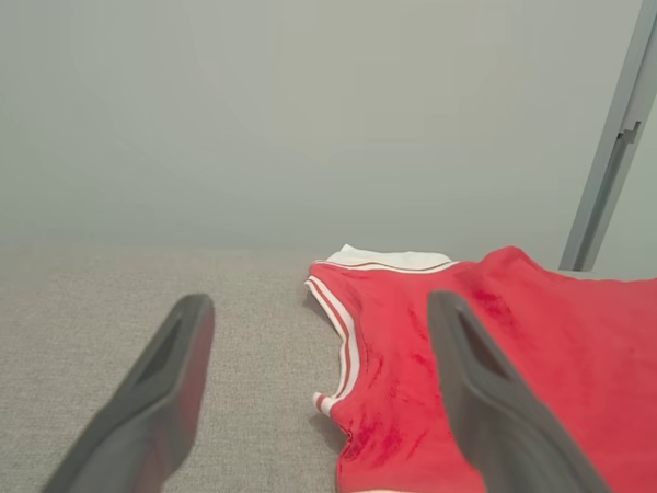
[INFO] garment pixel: x=613, y=398
